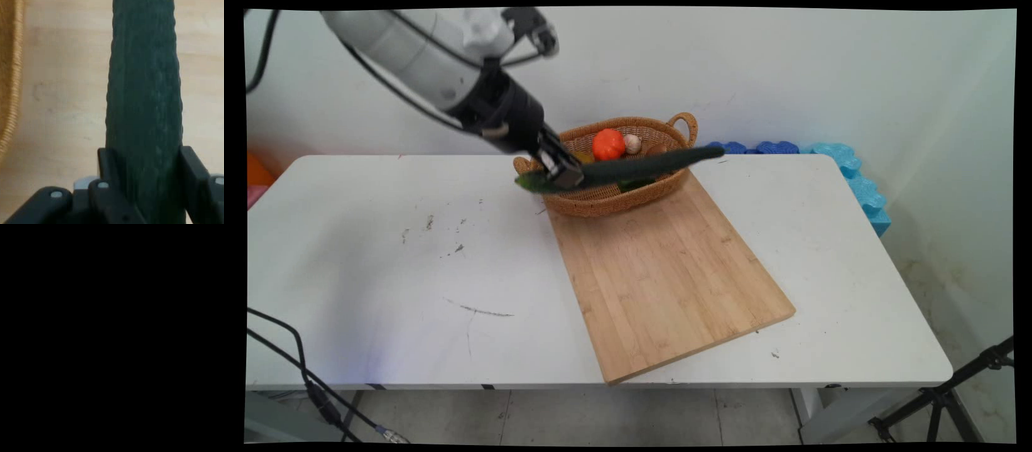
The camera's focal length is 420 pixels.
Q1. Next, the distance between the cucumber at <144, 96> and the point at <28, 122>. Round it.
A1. About 0.27 m.

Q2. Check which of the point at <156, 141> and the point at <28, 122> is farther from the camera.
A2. The point at <28, 122> sits farther back.

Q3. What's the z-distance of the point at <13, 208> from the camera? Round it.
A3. It's 0.42 m away.

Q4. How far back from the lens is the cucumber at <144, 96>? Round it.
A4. I'd say 0.19 m.

